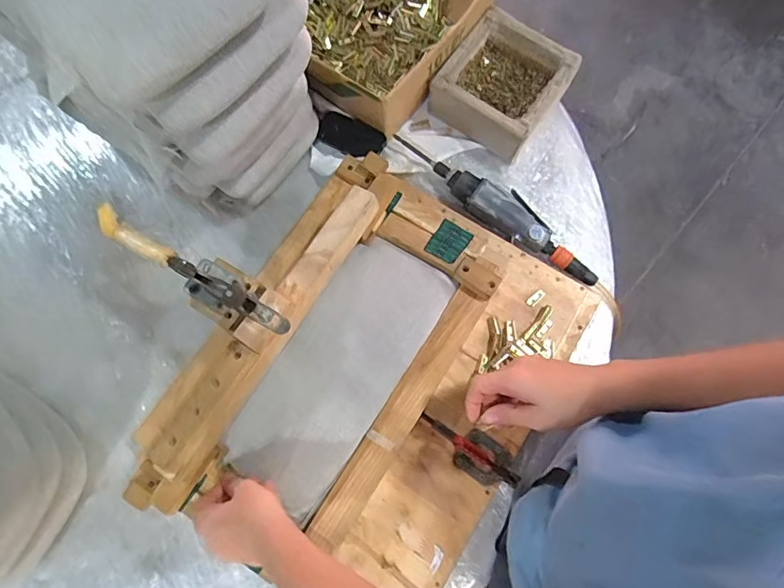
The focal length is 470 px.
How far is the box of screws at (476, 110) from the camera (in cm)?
72.3
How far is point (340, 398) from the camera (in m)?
0.595
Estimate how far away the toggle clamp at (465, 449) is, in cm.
59.2
